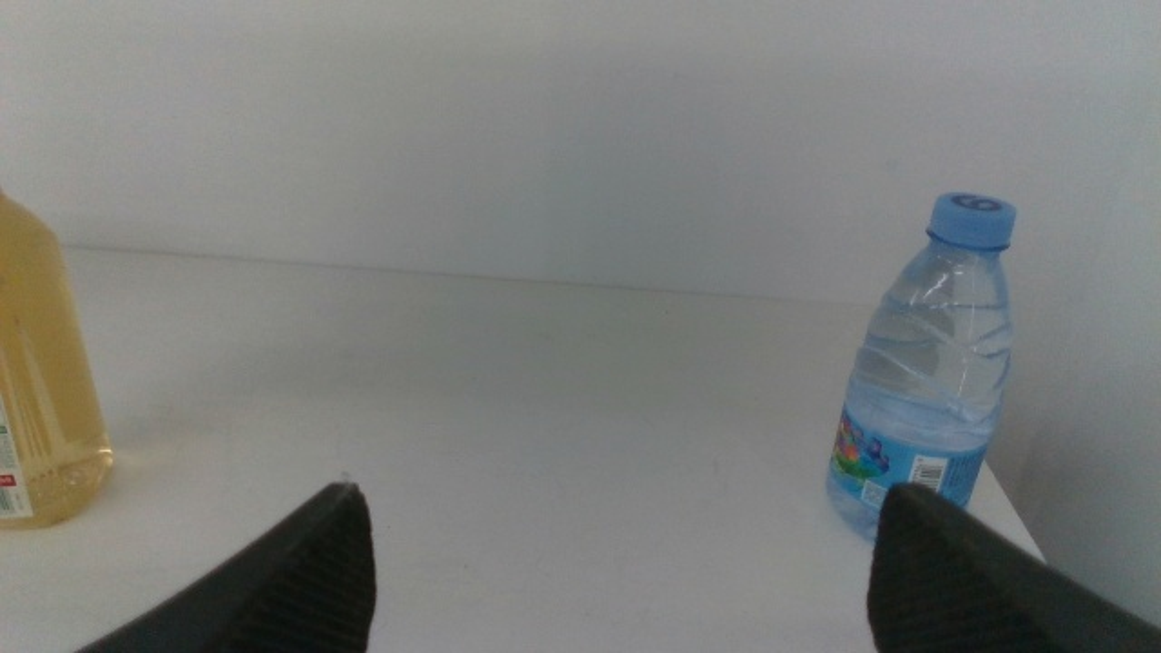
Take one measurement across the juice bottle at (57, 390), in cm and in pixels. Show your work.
Actual size ≈ 12.9 cm
Edge pixels: (57, 240), (57, 523)
Size in pixels = 523 - 240 = 283 px
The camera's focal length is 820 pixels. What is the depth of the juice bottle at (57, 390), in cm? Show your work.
Depth = focal length * actual size / size in pixels = 820 * 12.9 / 283 = 37.4 cm
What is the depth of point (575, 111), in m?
0.585
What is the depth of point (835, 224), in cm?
61.6
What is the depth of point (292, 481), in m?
0.413
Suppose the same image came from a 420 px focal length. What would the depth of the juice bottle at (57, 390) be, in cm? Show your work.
Depth = focal length * actual size / size in pixels = 420 * 12.9 / 283 = 19.1 cm
